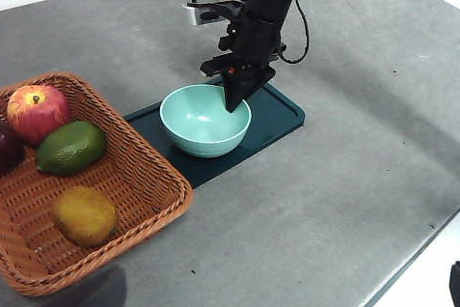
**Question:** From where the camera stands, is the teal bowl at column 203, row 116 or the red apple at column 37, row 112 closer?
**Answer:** The red apple

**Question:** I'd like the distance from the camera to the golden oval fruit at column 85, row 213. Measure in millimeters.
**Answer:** 462 mm

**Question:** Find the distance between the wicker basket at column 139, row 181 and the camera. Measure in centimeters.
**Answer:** 53.7 cm

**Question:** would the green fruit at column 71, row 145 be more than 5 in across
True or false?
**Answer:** False

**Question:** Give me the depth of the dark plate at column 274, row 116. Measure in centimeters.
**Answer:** 69.7 cm

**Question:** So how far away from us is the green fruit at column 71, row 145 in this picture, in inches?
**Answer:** 20.4 in

